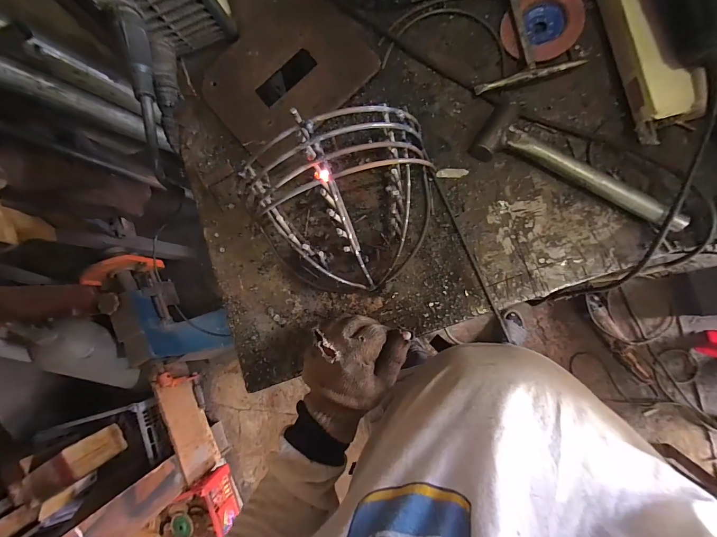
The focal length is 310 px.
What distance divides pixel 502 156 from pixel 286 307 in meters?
0.346

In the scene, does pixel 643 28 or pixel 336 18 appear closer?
pixel 643 28

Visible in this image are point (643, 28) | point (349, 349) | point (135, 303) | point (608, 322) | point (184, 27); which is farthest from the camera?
point (608, 322)

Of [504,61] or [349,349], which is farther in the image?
[504,61]

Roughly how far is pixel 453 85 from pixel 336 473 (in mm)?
494

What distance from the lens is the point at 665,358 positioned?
3.618 ft

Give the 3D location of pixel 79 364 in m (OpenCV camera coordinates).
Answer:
(-0.795, 0.273, 0.882)

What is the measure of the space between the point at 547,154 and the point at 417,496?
0.383 meters

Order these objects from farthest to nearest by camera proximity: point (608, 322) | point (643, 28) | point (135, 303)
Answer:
point (608, 322) > point (135, 303) > point (643, 28)

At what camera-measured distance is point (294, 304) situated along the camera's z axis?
16.43 inches

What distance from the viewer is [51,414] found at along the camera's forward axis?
50.42 inches

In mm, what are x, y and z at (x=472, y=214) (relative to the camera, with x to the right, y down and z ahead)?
(150, -70, 405)

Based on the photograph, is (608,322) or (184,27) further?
(608,322)

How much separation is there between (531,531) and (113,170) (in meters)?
1.232

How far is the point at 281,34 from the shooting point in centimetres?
44.4

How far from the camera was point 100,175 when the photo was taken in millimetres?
921

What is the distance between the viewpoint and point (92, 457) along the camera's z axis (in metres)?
1.069

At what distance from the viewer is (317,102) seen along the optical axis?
429mm

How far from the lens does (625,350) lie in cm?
112.6

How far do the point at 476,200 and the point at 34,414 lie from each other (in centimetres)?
177.2

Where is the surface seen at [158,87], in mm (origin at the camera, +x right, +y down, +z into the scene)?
(-266, -241, 412)

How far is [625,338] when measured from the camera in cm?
110.6

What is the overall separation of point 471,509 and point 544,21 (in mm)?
538
